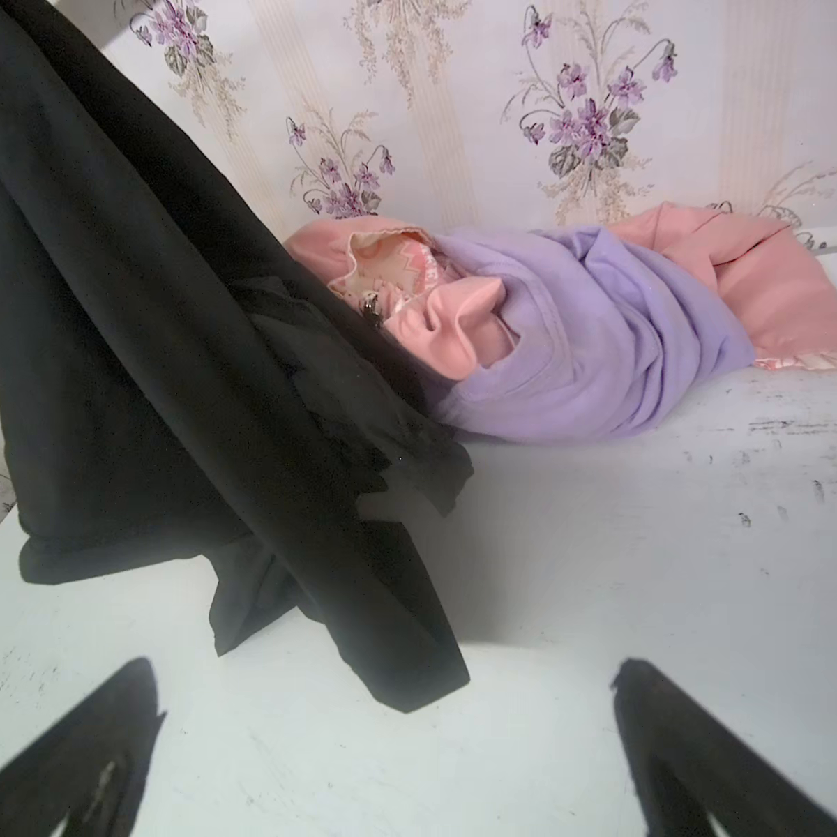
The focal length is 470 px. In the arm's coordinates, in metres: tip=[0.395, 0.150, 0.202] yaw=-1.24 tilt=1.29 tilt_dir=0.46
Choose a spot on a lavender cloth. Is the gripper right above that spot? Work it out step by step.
Lavender cloth: at (626, 333)
Going straight down, the gripper lands at: (549, 817)
Offset right in the image ≈ 0.111 m
Offset up in the image ≈ 0.197 m
Image right, in the arm's axes = (cos(yaw), sin(yaw)) = (cos(-1.24), sin(-1.24)) = (0.325, -0.946)
Image up, in the arm's axes = (-sin(yaw), cos(yaw)) = (0.946, 0.325)
Move = offset right × image right + offset up × image up = 0.111 × (0.325, -0.946) + 0.197 × (0.946, 0.325) = (0.222, -0.041) m
Goal = tip + move = (0.395, 0.150) + (0.222, -0.041) = (0.617, 0.109) m
Distance to move = √(0.222² + (-0.041)²) = 0.226 m
Lined up (within 0.02 m)? 0.226 ≥ 0.02, so no
